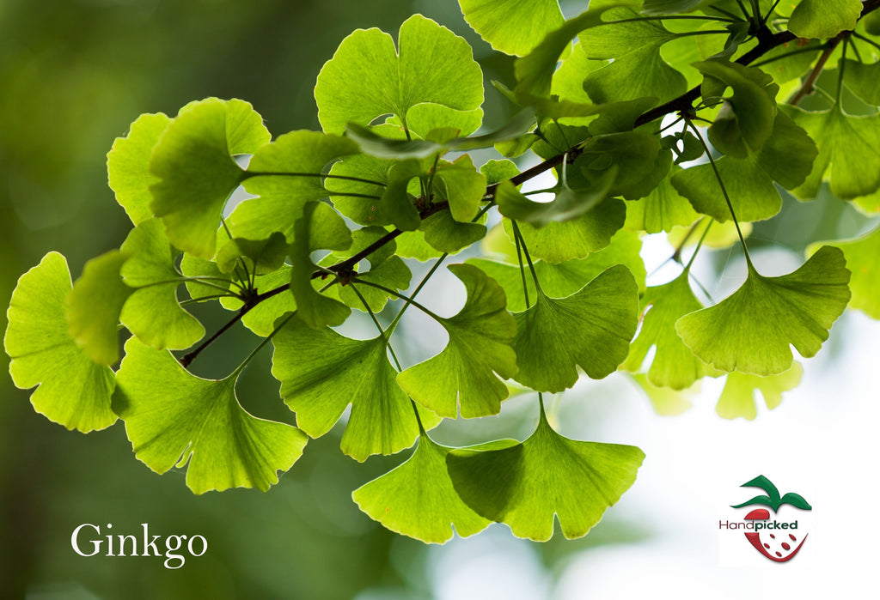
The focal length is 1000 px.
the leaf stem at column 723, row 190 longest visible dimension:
2.1 inches.
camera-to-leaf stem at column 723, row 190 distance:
12.8 inches.
